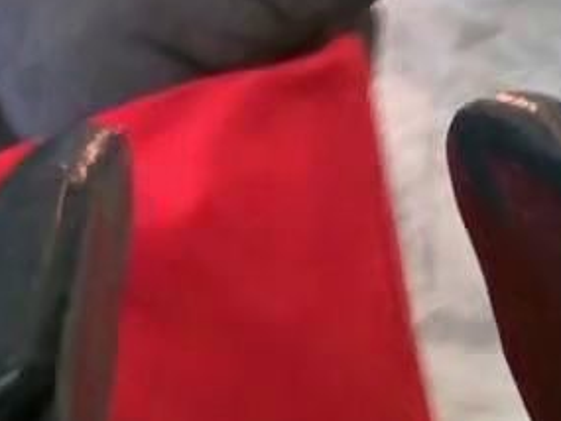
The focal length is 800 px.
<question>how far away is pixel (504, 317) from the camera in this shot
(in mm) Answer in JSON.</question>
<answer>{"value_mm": 95}</answer>
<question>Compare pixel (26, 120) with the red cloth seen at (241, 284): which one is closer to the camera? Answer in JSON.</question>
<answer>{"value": "red cloth seen at (241, 284)"}</answer>
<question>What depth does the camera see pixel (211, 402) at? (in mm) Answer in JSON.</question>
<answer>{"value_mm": 382}</answer>
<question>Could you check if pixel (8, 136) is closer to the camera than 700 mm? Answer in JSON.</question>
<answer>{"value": true}</answer>
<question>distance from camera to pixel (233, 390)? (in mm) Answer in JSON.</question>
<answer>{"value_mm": 389}</answer>
